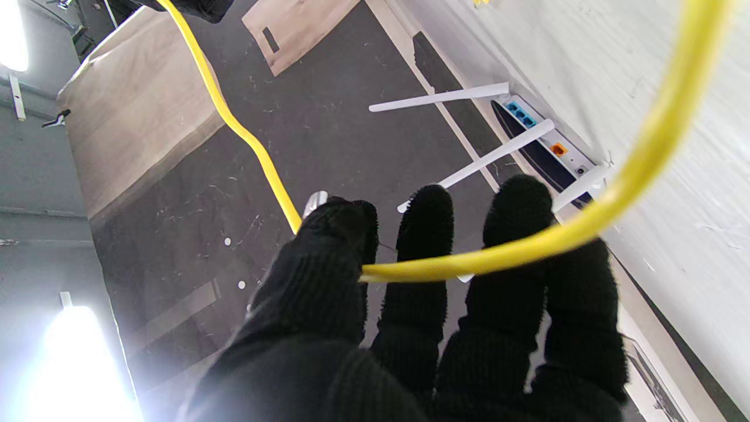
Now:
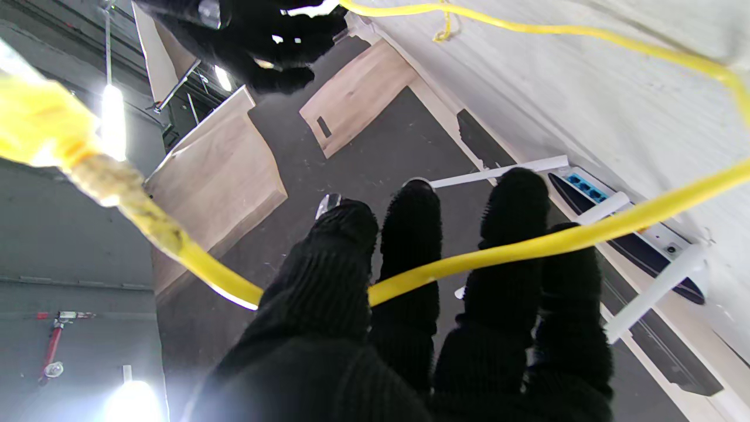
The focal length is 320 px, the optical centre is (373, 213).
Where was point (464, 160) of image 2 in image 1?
[417, 86]
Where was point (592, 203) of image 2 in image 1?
[523, 128]
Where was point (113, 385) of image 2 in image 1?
[51, 312]
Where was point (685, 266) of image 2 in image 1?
[586, 183]
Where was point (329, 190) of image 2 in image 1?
[277, 112]
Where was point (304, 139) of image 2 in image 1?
[248, 53]
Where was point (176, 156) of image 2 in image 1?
[95, 64]
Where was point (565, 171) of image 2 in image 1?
[505, 98]
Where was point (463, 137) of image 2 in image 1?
[417, 62]
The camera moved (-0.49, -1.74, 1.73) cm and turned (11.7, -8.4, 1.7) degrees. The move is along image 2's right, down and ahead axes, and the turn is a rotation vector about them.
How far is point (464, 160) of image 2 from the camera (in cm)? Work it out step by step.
Same point in image 1: (417, 86)
Lens distortion: small
Corrected for the turn = (417, 86) rotated by (-11.7, 8.4, -1.7) degrees = (459, 153)
Parallax in y = 153 - 160 = -7 px, too small to triangulate
Depth ~ 67.0 cm
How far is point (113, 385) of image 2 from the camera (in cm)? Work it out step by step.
Same point in image 1: (51, 312)
Lens distortion: small
Corrected for the turn = (51, 312) rotated by (-11.7, 8.4, -1.7) degrees = (116, 380)
Parallax in y = 380 - 385 = -5 px, too small to triangulate
Depth ~ 176.9 cm
